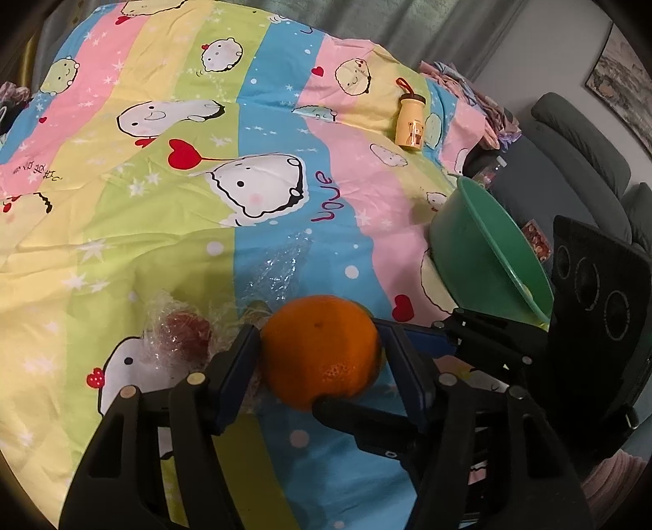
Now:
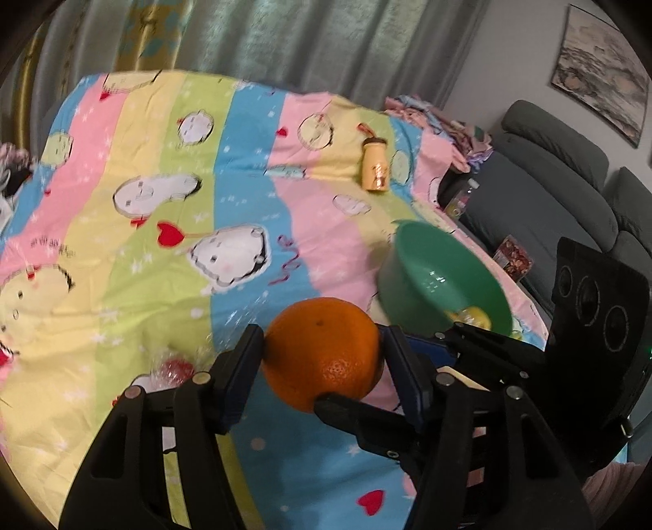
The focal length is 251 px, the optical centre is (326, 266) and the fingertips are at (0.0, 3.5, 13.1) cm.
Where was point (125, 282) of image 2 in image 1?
[119, 205]
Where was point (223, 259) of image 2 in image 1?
[252, 186]
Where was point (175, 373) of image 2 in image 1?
[182, 337]
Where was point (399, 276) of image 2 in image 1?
[457, 230]
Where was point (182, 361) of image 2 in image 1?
[194, 318]
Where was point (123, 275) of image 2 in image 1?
[118, 197]
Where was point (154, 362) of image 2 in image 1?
[149, 317]
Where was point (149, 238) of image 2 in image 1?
[157, 156]
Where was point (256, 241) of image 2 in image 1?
[293, 171]
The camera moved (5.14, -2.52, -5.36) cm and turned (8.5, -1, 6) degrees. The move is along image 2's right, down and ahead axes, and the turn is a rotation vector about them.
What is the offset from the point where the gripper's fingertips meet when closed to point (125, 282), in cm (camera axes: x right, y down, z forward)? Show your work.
Match in image 1: (119, 205)
Lens distortion: too large to triangulate
Depth ≈ 20.1 cm
Right of the camera ≈ -21.3 cm
Down from the camera ≈ 1.7 cm
Offset = (right, down, depth) - fingertips = (-21.3, 1.7, 20.1) - (0.0, 3.5, 13.1) = (-21.3, -1.8, 7.0) cm
Between the fingers? no
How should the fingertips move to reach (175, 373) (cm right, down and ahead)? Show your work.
Match in image 1: (182, 337)
Lens distortion: too large to triangulate
Depth ≈ 15.6 cm
Right of the camera ≈ -11.8 cm
Down from the camera ≈ 8.3 cm
Offset = (right, down, depth) - fingertips = (-11.8, 8.3, 15.6) - (0.0, 3.5, 13.1) = (-11.8, 4.8, 2.5) cm
Between the fingers? no
